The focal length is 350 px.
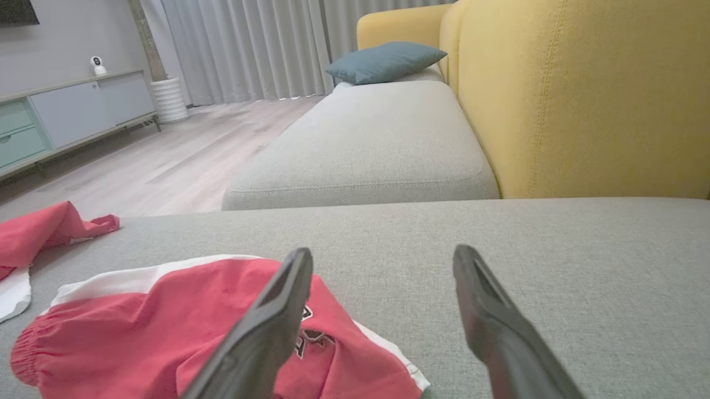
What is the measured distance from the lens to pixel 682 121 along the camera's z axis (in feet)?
1.519

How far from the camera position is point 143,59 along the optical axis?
3.396 metres

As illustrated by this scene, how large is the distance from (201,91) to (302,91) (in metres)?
1.137

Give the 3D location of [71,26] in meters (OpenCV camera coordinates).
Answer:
(-2.091, -1.274, 2.736)

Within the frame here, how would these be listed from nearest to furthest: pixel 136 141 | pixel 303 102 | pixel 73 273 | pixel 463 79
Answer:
1. pixel 73 273
2. pixel 463 79
3. pixel 136 141
4. pixel 303 102

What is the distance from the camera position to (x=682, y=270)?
279 millimetres

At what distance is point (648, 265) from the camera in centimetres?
28.9

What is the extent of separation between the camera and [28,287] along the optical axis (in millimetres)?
392

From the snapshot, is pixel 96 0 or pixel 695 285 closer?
pixel 695 285

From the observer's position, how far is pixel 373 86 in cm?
149.2

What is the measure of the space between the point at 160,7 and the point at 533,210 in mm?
4369

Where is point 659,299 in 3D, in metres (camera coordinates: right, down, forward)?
(0.241, 0.078, 0.252)

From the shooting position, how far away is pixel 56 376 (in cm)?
20.0

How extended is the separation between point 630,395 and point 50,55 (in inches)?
137.07

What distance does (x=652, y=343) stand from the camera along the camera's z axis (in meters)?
0.218

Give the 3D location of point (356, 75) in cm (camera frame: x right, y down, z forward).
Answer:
(0.7, -56.5, 166.2)

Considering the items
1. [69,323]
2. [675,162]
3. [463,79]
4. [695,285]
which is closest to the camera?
[69,323]

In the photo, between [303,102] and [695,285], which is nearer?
[695,285]

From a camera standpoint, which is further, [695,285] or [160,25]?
[160,25]

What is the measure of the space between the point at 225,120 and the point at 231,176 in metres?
1.564

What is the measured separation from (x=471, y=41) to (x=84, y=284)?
3.914 feet

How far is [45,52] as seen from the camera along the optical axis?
2533mm

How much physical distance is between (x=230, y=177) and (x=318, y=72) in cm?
229.6
